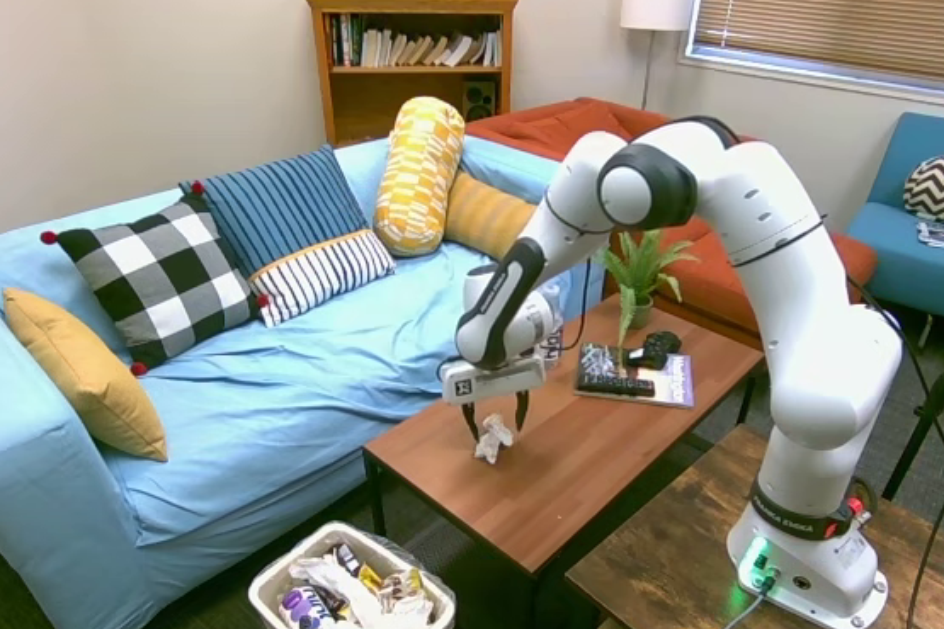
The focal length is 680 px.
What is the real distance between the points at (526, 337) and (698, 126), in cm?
41.9
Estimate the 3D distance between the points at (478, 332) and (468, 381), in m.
0.209
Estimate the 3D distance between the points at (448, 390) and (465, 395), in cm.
3.6
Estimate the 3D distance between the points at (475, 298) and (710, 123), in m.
0.475
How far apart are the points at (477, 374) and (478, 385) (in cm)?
2.2
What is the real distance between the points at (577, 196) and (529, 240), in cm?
9.7
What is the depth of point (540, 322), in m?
1.122
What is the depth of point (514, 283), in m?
0.994
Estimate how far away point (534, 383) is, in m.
1.297
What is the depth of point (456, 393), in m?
1.255
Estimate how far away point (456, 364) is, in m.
1.245
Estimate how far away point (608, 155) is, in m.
0.873
